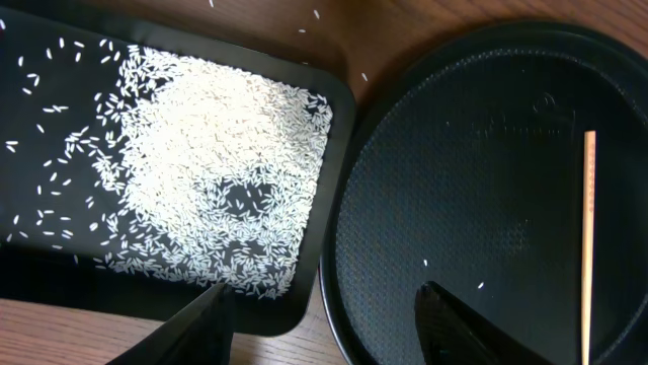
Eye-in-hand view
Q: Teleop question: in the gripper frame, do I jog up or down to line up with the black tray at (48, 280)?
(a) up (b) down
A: b
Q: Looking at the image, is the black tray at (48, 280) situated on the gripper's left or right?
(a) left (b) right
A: a
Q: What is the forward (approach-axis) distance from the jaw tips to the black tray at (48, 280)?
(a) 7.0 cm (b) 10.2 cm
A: b
